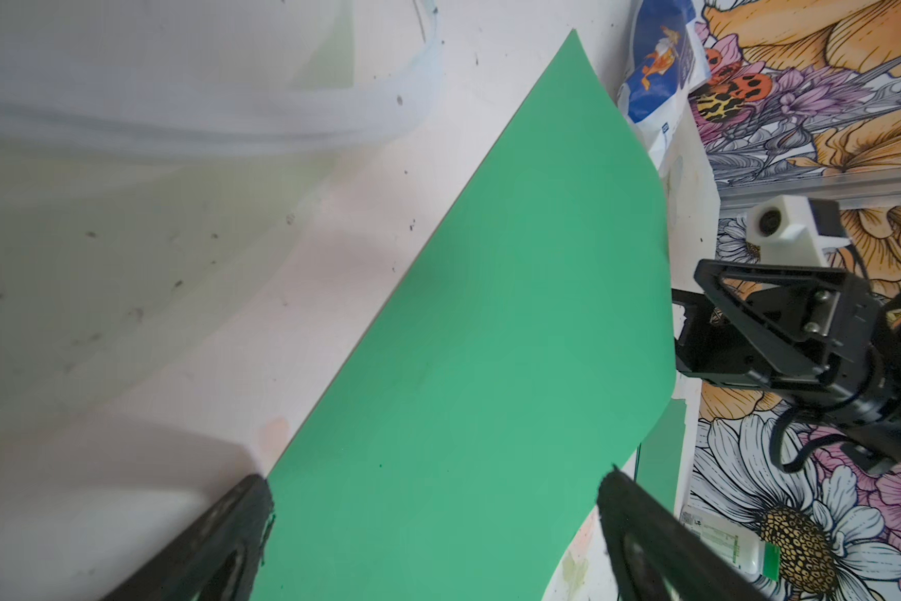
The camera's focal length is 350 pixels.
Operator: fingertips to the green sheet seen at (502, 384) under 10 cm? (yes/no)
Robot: Yes.
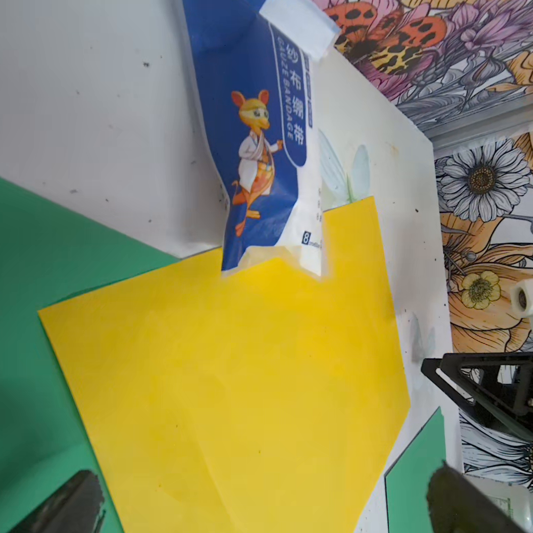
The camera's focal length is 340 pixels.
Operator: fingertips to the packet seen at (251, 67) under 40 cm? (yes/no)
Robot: Yes.
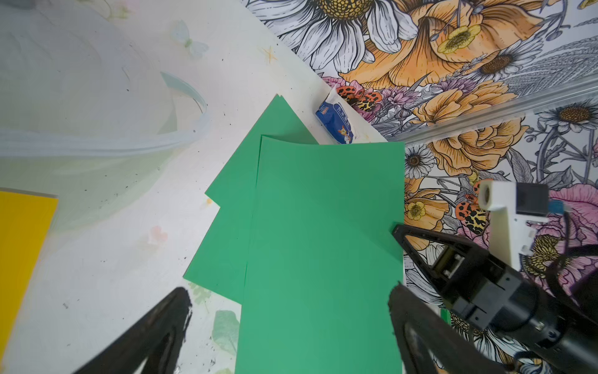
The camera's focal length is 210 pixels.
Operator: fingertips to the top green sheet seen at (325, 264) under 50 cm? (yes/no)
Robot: Yes.
